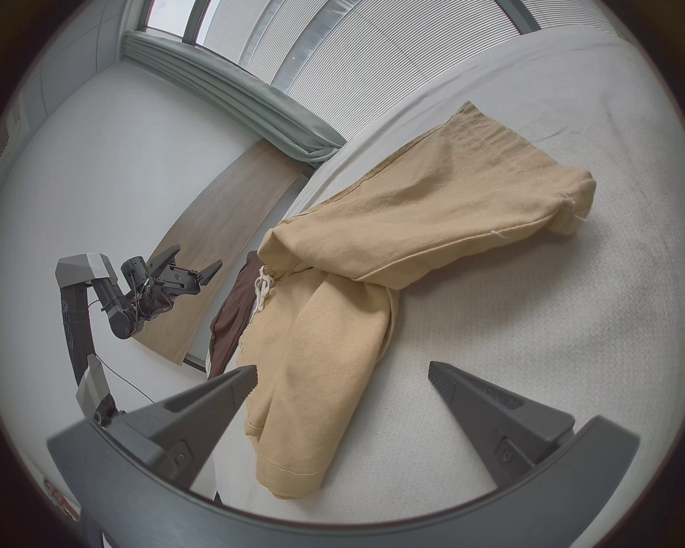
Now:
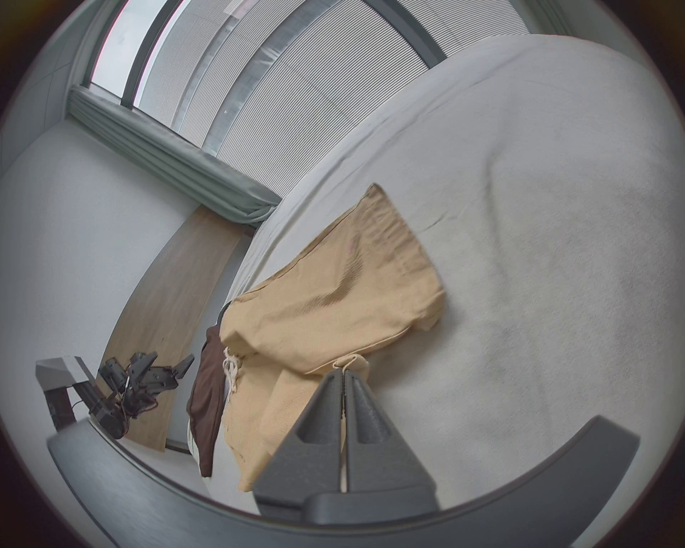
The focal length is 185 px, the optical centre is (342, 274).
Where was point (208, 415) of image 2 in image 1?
[229, 334]
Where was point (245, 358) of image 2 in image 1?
[281, 278]
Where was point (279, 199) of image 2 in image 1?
[344, 141]
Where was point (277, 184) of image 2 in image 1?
[343, 128]
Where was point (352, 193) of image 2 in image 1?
[438, 117]
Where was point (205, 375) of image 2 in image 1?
[237, 294]
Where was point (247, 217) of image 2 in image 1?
[308, 156]
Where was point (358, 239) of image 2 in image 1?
[448, 147]
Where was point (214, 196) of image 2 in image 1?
[277, 131]
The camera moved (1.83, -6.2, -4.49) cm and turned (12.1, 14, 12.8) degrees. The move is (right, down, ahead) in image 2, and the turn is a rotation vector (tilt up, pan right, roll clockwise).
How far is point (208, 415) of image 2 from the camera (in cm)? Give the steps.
Match in image 1: (229, 334)
Lens distortion: too large to triangulate
Depth: about 33.8 cm
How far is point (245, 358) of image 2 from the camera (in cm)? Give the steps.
Match in image 1: (281, 278)
Lens distortion: too large to triangulate
Depth: about 32.1 cm
